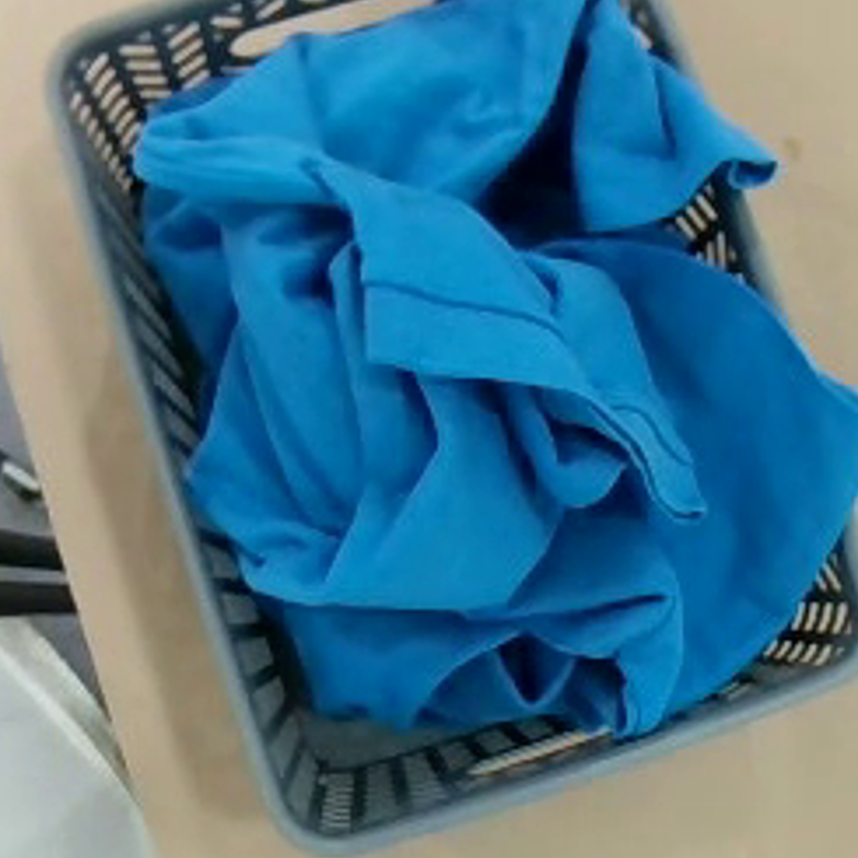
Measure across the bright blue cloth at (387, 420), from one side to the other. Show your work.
True span ≈ 19.7 cm
Edge pixels: (199, 506), (719, 271)
Span in the image = sqrt((719 - 199)^2 + (506 - 271)^2) = 571 px
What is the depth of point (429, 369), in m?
0.338
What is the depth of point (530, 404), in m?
0.369
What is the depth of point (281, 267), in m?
0.373
